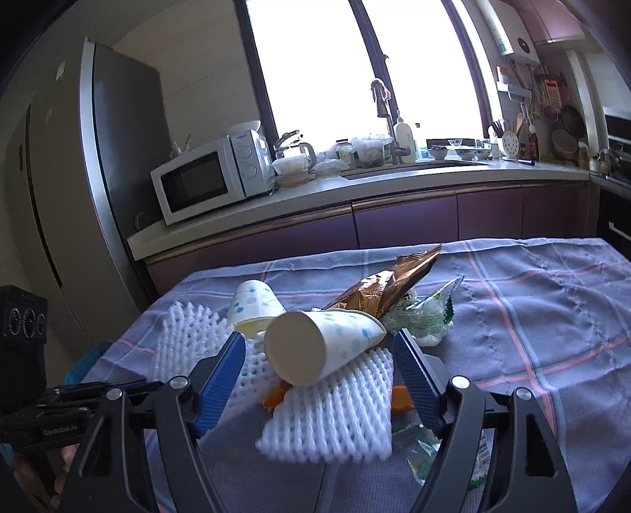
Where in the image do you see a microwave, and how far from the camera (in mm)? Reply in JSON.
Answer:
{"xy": [209, 182], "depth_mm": 784}

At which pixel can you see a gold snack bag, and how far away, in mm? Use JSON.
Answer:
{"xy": [391, 284], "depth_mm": 212}

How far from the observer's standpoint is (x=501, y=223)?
66.6 centimetres

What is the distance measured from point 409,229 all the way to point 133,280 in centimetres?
93.4

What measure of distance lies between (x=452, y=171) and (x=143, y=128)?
1.263 meters

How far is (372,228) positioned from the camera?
672 millimetres

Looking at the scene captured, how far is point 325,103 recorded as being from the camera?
1076 mm

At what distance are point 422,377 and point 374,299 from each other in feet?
0.437

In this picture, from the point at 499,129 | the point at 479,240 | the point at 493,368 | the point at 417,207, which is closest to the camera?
the point at 493,368

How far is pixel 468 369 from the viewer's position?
6.54 inches

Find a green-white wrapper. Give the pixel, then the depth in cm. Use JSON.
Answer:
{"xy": [426, 316], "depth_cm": 18.8}

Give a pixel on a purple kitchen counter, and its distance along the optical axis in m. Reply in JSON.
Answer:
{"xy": [394, 221], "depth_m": 0.663}

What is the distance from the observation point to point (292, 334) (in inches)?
4.92

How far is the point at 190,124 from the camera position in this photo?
3.166ft

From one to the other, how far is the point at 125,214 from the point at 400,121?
4.112ft

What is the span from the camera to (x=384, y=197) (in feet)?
2.108

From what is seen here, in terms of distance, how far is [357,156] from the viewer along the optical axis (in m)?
1.078

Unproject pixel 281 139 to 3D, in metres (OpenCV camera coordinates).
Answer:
(-0.169, -0.628, 1.011)

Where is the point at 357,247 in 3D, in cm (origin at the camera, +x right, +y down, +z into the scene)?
(11.6, -7.5, 69.9)

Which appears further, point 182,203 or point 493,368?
point 182,203

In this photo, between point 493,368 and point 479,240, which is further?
point 479,240
